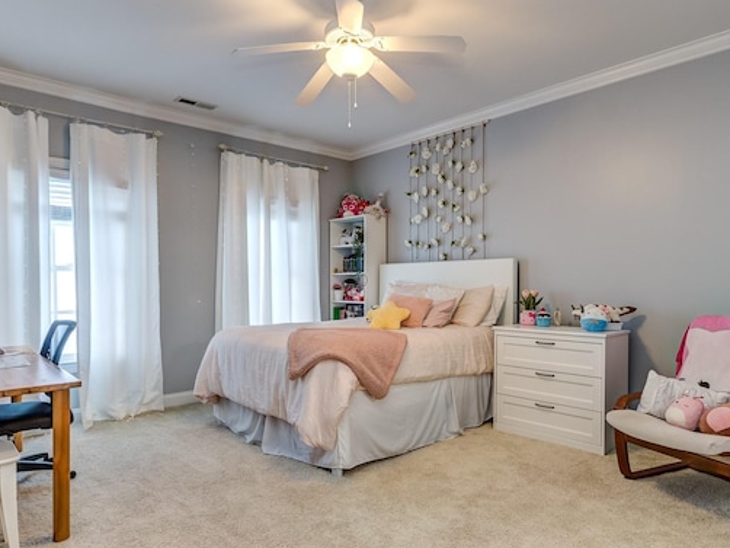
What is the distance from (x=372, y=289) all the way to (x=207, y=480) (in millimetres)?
2888

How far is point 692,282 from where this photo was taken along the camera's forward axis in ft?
10.7

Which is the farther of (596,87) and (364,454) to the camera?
(596,87)

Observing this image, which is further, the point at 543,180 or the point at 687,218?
the point at 543,180

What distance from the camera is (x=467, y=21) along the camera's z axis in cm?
287

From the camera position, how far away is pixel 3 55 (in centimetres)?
332

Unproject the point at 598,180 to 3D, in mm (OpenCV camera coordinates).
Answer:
(1750, -695, 3734)

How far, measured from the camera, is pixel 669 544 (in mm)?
2048

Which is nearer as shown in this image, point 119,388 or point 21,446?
point 21,446

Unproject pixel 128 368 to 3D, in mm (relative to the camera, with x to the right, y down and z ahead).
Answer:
(-1974, 792, 4051)

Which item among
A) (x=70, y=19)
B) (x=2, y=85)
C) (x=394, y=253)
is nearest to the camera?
(x=70, y=19)

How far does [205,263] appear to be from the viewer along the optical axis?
4.65m

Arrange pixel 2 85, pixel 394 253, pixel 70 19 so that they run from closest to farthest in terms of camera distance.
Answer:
1. pixel 70 19
2. pixel 2 85
3. pixel 394 253

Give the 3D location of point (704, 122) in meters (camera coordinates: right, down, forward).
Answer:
(2.19, -0.97, 3.23)

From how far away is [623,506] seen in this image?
2395 mm

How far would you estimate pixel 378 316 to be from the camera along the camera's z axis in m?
3.93

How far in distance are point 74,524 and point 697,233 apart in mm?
3911

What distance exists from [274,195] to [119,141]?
1.49m

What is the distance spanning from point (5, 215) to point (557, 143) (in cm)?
419

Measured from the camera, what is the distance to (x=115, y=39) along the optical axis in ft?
10.2

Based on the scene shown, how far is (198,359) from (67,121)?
7.47ft

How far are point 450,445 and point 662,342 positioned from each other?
1614 mm

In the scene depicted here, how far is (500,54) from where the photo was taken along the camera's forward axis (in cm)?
330
